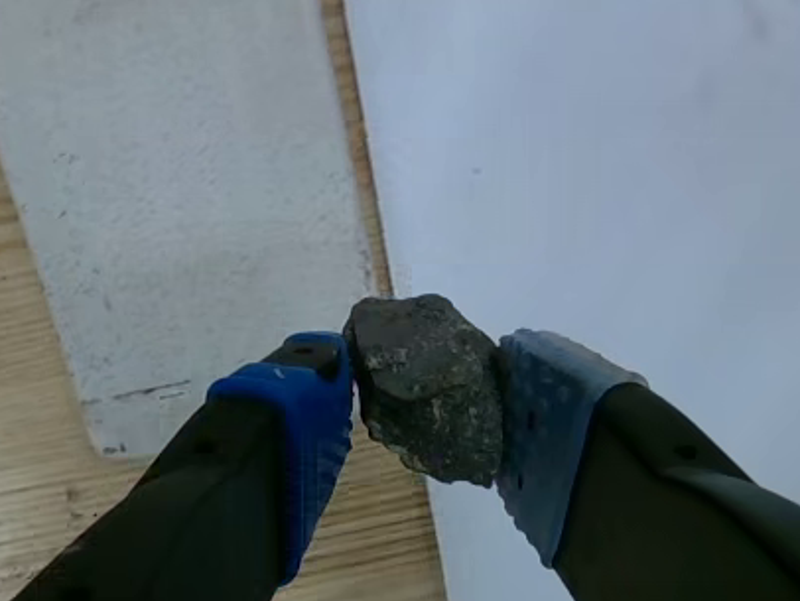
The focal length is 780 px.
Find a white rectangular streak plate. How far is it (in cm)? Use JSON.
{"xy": [162, 144], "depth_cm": 13.4}
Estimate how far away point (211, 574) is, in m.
0.09
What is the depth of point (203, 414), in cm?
10.6
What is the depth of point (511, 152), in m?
0.15
